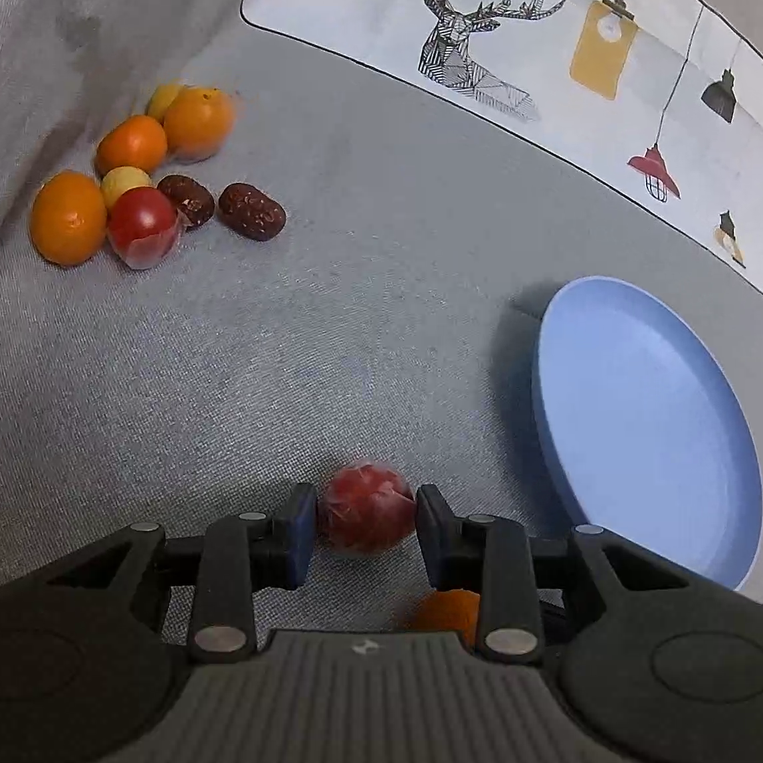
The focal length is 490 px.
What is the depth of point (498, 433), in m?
0.216
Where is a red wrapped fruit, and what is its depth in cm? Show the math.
Location: (365, 514)
Edges: (366, 463), (366, 553)
Size in the image = 553 − 463 = 90 px
Physical size ≈ 2.8 cm
Distance from the camera = focal length × physical size ÷ size in the image = 490 × 2.8 ÷ 90 = 15.2 cm
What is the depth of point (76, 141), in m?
0.188
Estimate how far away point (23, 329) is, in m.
0.159
